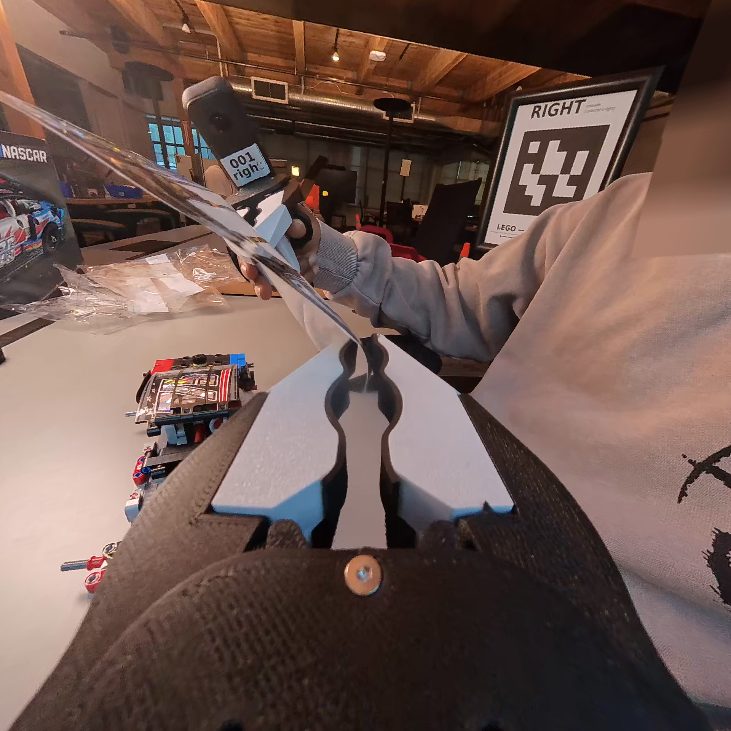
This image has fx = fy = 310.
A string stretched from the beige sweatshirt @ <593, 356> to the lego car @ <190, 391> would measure 34.0 cm.
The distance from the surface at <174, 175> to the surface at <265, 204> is 15.9 cm.
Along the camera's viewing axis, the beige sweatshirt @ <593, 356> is 26.7 cm out.
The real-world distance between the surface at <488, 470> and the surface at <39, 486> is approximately 33.4 cm.
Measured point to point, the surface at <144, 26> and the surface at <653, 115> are 709.7 cm apart.
